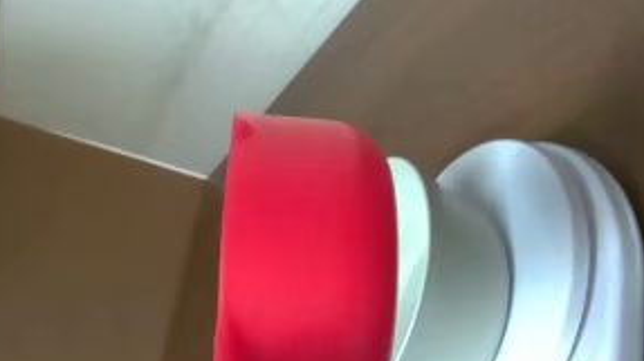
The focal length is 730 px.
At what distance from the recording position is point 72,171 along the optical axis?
1105 millimetres

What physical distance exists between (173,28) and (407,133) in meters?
0.394

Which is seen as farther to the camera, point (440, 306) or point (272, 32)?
point (272, 32)

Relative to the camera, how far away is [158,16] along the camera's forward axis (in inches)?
31.80

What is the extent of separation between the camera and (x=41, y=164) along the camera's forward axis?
3.573 ft

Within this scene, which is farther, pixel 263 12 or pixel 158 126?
pixel 158 126

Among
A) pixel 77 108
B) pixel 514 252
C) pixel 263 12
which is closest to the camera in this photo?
pixel 514 252

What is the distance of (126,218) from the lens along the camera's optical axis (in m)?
1.111

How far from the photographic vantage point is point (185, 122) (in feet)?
3.343

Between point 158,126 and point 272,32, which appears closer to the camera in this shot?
point 272,32

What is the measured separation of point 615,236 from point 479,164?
78 mm

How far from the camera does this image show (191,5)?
2.566 feet

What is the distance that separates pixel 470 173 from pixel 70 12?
24.59 inches

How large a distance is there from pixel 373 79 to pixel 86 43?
0.425 m

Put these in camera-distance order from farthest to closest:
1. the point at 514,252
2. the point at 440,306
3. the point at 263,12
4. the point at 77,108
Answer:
the point at 77,108
the point at 263,12
the point at 514,252
the point at 440,306

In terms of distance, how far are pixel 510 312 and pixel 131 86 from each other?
2.497 feet

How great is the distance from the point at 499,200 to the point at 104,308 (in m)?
0.846

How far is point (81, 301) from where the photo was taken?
1041 mm

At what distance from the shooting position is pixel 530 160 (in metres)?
0.319

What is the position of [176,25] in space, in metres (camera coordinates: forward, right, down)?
(0.816, -0.168, -0.176)

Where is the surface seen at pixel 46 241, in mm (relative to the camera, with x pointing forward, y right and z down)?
(1051, -415, 91)

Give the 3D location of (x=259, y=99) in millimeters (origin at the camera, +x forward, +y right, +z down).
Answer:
(937, -84, -104)

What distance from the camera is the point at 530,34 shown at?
426 mm
